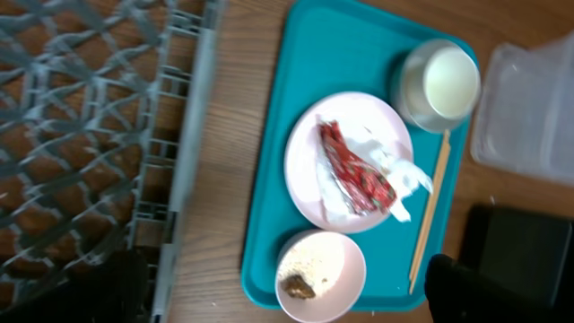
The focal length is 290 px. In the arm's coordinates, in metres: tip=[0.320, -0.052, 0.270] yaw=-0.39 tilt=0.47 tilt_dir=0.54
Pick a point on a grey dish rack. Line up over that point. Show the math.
Grey dish rack: at (88, 95)
Where the gripper would land: (220, 170)
Gap right in the picture ≈ -0.135 m
Gap up in the picture ≈ 0.082 m
Picture right, in the arm's axes = (cos(yaw), sin(yaw)) = (cos(-0.39), sin(-0.39)) = (0.925, -0.380)
Picture up, in the arm's axes = (-sin(yaw), cos(yaw)) = (0.380, 0.925)
Move = gap right × picture right + gap up × picture up = -0.135 × (0.925, -0.380) + 0.082 × (0.380, 0.925) = (-0.094, 0.127) m
Goal = tip + move = (0.320, -0.052) + (-0.094, 0.127) = (0.226, 0.075) m
Distance to move = √((-0.094)² + 0.127²) = 0.158 m
Already lined up (within 0.02 m)? 0.158 ≥ 0.02, so no
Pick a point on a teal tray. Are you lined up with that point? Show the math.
Teal tray: at (347, 40)
Where the gripper would land: (220, 170)
Gap right in the picture ≈ 0.163 m
Gap up in the picture ≈ 0.170 m
Picture right, in the arm's axes = (cos(yaw), sin(yaw)) = (cos(-0.39), sin(-0.39)) = (0.925, -0.380)
Picture up, in the arm's axes = (-sin(yaw), cos(yaw)) = (0.380, 0.925)
Move = gap right × picture right + gap up × picture up = 0.163 × (0.925, -0.380) + 0.170 × (0.380, 0.925) = (0.215, 0.095) m
Goal = tip + move = (0.320, -0.052) + (0.215, 0.095) = (0.535, 0.043) m
Distance to move = √(0.215² + 0.095²) = 0.235 m
Lined up (within 0.02 m)? 0.235 ≥ 0.02, so no
